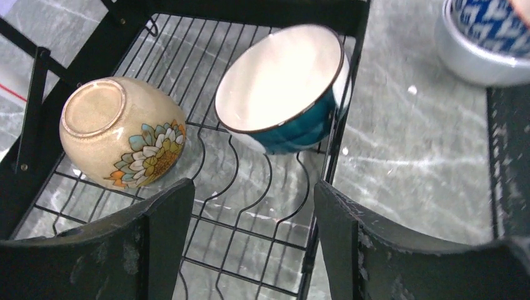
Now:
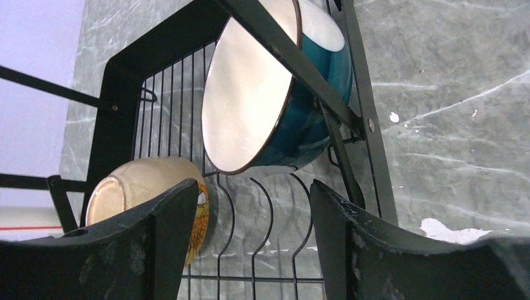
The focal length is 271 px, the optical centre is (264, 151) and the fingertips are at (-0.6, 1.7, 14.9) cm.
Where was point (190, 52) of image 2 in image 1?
[215, 19]
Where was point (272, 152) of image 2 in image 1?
[274, 134]
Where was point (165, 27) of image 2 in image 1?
out of view
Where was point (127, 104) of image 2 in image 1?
[133, 24]
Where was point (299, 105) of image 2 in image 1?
[312, 115]
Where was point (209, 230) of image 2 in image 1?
[169, 168]
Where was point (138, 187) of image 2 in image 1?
[138, 103]
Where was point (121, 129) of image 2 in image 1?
[117, 42]
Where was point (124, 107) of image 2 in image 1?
[129, 25]
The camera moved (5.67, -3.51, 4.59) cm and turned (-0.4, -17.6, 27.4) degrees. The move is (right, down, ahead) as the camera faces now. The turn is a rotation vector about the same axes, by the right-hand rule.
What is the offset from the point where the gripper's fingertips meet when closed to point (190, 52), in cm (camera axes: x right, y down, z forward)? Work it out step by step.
Match in image 1: (215, 19)
Lens distortion: small
Corrected for the turn = (215, 19) rotated by (0.4, 17.6, -27.4) degrees = (242, 39)
Disparity in x = 242 - 190 = 52 px
Pixels from centre = 242 - 264 = -22 px
Depth = (focal length · move right - pixels from centre · move ahead) / disparity = (271 · 5.67 - (-22) · 4.59) / 52 = (1536.57 - (-100.98)) / 52 = 1637.55 / 52 = 31.5 cm
Right of the camera = (x - centre x) · depth / focal length = (190 - 264) · 31.5 / 271 = -8.6 cm
Down from the camera = (y - centre y) · depth / focal length = (52 - 151) · 31.5 / 271 = -11.5 cm
From the fingertips = (right, down, depth) - fingertips = (-8.6, -11.5, 31.5) - (-0.6, 1.7, 14.9) = (-8.0, -13.2, 16.6) cm
Would the fingertips close on that exact spot? no
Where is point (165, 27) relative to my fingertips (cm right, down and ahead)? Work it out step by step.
Match in image 1: out of view, so can't triangulate
Estimated depth ≈ 27.9 cm
Right of the camera ≈ -10.2 cm
Down from the camera ≈ -13.0 cm
From the fingertips = (right, down, depth) - fingertips = (-10.2, -13.0, 27.9) - (-0.6, 1.7, 14.9) = (-9.6, -14.7, 13.0) cm
Would the fingertips close on that exact spot? no
